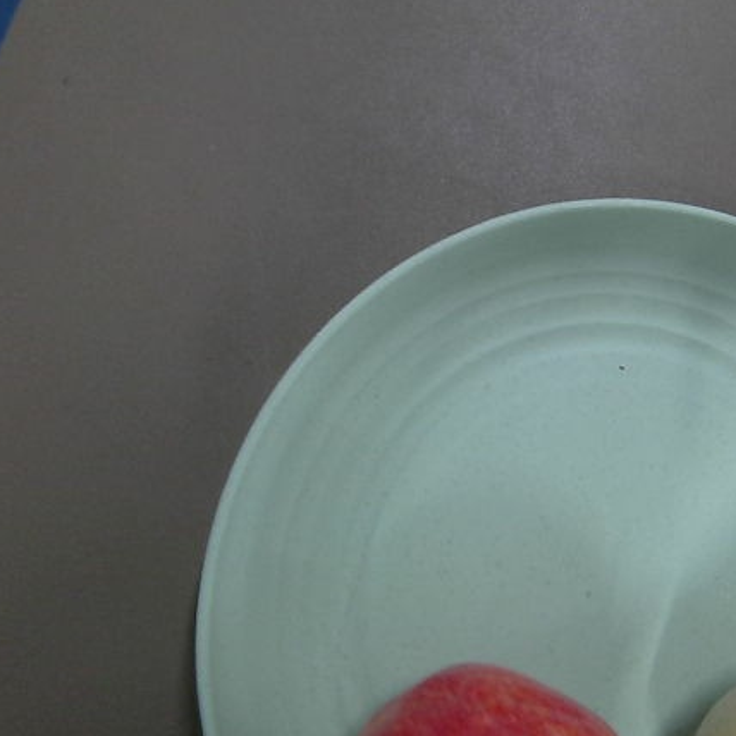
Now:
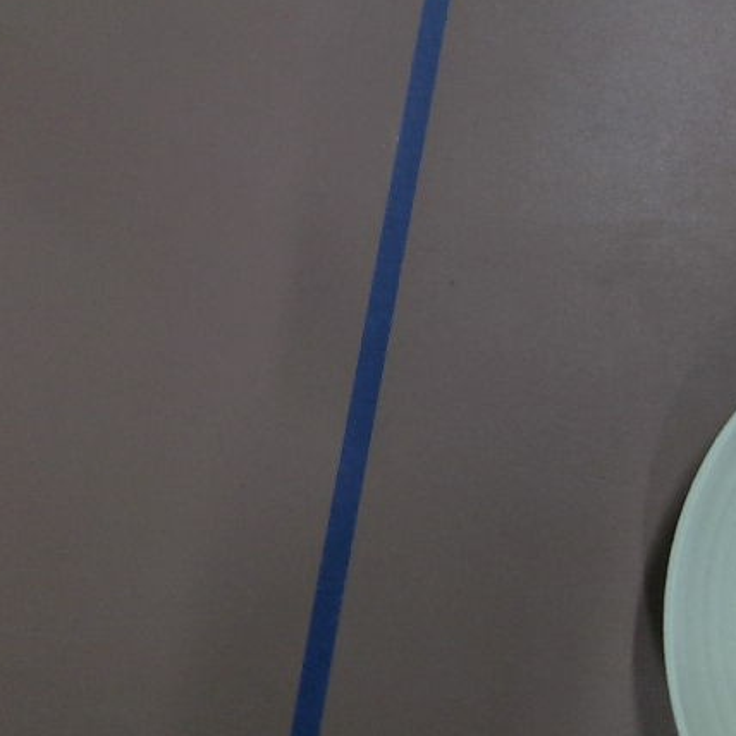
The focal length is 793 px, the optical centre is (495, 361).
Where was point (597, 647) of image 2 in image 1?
[153, 562]
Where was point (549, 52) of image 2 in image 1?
out of view
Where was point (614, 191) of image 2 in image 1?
[297, 14]
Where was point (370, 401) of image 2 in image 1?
out of view
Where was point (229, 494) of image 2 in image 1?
out of view
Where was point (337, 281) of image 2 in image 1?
out of view
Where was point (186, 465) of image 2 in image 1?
out of view
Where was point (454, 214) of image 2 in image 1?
out of view
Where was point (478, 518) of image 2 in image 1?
[29, 379]
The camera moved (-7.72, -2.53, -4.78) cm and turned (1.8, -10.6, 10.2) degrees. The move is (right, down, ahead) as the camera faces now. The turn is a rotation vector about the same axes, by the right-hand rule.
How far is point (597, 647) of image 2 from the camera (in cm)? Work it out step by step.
Match in image 1: (153, 562)
Lens distortion: small
Corrected for the turn = (153, 562) rotated by (-1.8, 10.6, -10.2) degrees = (353, 619)
Shift in x = 353 - 597 = -244 px
Pixels from centre = 353 - 495 = -142 px
Depth = (focal length * move right - pixels from centre * move ahead) / shift = (793 * (-7.72) - (-142) * (-4.78)) / (-244) = (-6121.96 - 678.76) / (-244) = -6800.72 / (-244) = 27.9 cm
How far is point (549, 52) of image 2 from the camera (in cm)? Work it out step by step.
Match in image 1: out of view, so can't triangulate
Depth: about 31.1 cm
